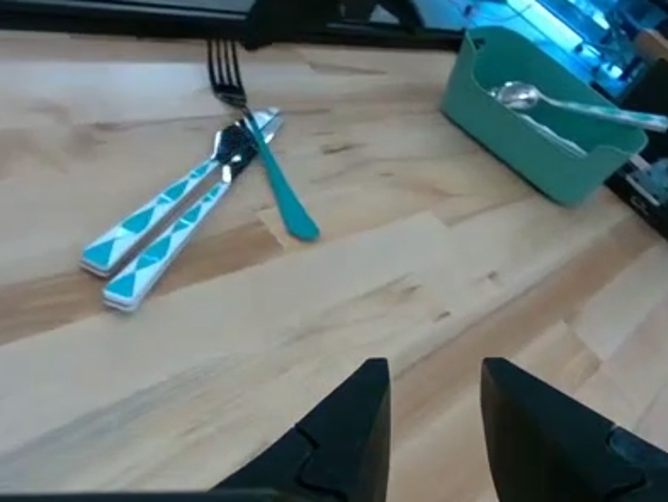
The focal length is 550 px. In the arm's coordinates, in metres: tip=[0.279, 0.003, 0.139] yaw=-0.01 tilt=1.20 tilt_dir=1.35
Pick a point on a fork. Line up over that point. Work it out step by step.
Fork: at (223, 70)
Going straight down, the gripper lands: below the picture
Gap right in the picture ≈ -0.080 m
Gap up in the picture ≈ 0.366 m
Picture right, in the arm's axes = (cos(yaw), sin(yaw)) = (cos(-0.01), sin(-0.01)) = (1.000, -0.010)
Picture up, in the arm's axes = (-sin(yaw), cos(yaw)) = (0.010, 1.000)
Move = gap right * picture right + gap up * picture up = -0.080 * (1.000, -0.010) + 0.366 * (0.010, 1.000) = (-0.076, 0.367) m
Goal = tip + move = (0.279, 0.003) + (-0.076, 0.367) = (0.203, 0.370) m
Length of the move = sqrt((-0.076)^2 + 0.367^2) = 0.375 m
Already lined up (within 0.02 m)? 0.375 >= 0.02, so no
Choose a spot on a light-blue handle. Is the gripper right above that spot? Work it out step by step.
Light-blue handle: at (300, 223)
Going straight down, the gripper lands: below the picture
Gap right in the picture ≈ 0.003 m
Gap up in the picture ≈ 0.219 m
Picture right, in the arm's axes = (cos(yaw), sin(yaw)) = (cos(-0.01), sin(-0.01)) = (1.000, -0.010)
Picture up, in the arm's axes = (-sin(yaw), cos(yaw)) = (0.010, 1.000)
Move = gap right * picture right + gap up * picture up = 0.003 * (1.000, -0.010) + 0.219 * (0.010, 1.000) = (0.005, 0.219) m
Goal = tip + move = (0.279, 0.003) + (0.005, 0.219) = (0.284, 0.222) m
Length of the move = sqrt(0.005^2 + 0.219^2) = 0.219 m
Lined up (within 0.02 m)? 0.219 >= 0.02, so no
